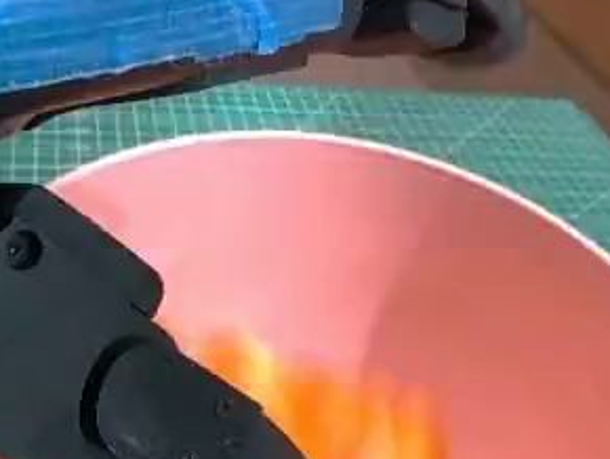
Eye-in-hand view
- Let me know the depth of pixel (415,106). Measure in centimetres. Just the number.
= 50.8
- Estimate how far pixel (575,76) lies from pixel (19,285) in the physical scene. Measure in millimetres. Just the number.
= 2356
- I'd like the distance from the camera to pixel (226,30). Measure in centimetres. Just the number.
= 7.5
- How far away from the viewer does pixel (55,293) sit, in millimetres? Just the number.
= 87
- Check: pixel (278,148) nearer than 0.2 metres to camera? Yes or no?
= No
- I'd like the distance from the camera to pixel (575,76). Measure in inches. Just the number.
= 89.0
